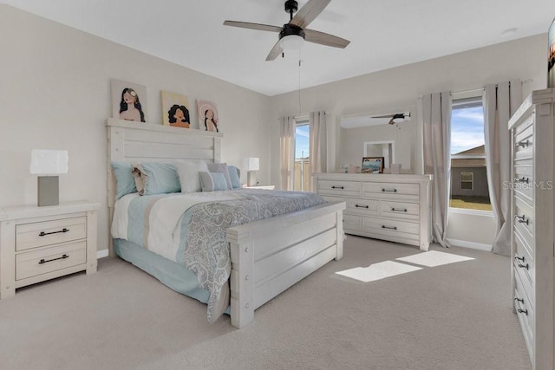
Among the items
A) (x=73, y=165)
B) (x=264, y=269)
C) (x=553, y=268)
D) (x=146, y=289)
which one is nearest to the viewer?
(x=553, y=268)

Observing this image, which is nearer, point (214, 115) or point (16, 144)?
point (16, 144)

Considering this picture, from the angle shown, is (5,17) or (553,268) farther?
(5,17)

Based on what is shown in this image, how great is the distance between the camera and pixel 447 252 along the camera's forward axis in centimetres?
341

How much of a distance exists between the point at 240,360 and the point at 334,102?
169 inches

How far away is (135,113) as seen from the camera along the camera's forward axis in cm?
346

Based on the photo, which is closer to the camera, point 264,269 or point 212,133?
point 264,269

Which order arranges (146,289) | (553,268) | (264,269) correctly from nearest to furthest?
(553,268) < (264,269) < (146,289)

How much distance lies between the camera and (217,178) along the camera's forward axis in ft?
11.4

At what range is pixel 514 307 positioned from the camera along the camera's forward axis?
6.36 ft

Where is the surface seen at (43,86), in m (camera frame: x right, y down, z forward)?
(-2.43, -1.03, 2.77)

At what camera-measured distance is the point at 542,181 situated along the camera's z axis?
1186mm

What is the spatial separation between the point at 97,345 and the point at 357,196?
346cm

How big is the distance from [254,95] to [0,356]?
15.8ft

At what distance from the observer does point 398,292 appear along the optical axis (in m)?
2.30

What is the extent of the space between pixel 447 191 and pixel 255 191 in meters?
2.66

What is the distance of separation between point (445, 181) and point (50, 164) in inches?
181

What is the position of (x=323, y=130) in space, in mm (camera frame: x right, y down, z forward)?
(829, -995, 4855)

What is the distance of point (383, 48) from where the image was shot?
346 centimetres

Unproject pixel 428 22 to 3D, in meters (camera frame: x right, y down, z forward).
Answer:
(1.62, -1.74, 2.86)

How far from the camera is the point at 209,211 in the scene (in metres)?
2.00

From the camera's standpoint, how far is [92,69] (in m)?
3.10

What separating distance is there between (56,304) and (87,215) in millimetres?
880
